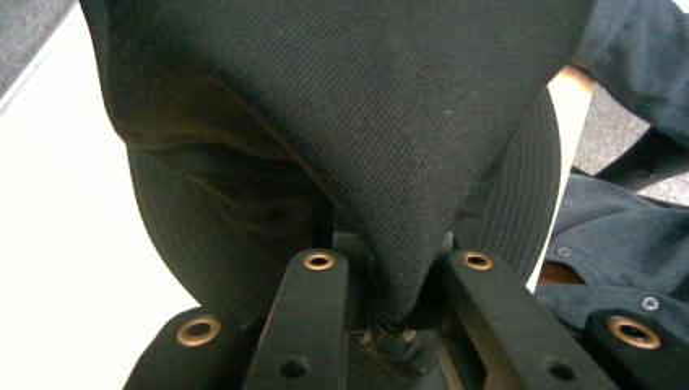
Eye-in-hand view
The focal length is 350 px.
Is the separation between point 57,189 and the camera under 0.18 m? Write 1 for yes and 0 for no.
0
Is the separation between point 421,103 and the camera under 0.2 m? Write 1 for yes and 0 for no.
1
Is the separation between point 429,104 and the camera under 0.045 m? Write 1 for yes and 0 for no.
0
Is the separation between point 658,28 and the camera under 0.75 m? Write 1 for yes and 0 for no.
1
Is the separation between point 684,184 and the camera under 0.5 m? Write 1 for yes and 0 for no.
0
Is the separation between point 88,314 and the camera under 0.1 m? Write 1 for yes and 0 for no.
0
